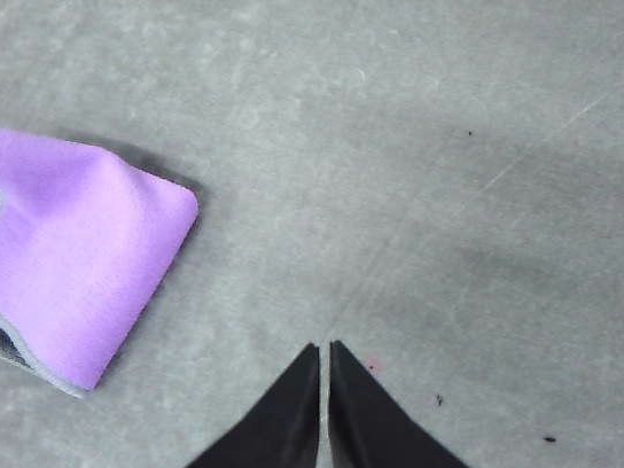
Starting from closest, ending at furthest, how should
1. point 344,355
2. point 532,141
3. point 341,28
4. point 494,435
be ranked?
point 344,355 → point 494,435 → point 532,141 → point 341,28

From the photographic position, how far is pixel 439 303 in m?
0.275

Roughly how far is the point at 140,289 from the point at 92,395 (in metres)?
0.067

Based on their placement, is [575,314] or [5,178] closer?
[575,314]

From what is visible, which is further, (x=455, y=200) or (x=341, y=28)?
(x=341, y=28)

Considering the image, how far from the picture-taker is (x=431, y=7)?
1.096 ft

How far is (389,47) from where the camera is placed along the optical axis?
1.084 ft

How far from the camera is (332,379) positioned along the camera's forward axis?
10.6 centimetres

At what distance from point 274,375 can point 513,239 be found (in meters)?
0.148

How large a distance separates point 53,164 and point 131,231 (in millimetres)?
57

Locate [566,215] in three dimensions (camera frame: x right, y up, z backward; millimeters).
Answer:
(137, 10, -278)

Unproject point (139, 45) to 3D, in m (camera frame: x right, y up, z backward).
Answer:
(-0.120, 0.131, -0.365)

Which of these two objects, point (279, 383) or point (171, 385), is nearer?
point (279, 383)

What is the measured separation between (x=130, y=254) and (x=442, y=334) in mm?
171

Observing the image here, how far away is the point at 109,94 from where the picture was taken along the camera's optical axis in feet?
1.167

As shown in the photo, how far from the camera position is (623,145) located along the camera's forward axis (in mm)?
285

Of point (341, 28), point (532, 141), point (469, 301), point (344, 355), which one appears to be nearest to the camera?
point (344, 355)

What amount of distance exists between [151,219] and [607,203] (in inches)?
9.68

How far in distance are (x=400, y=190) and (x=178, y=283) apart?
0.140m

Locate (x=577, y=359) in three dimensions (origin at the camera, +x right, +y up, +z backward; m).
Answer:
(0.132, -0.062, -0.255)

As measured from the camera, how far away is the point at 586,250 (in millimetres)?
271

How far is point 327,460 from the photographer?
26.1 cm

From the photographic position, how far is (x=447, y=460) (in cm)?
7.5
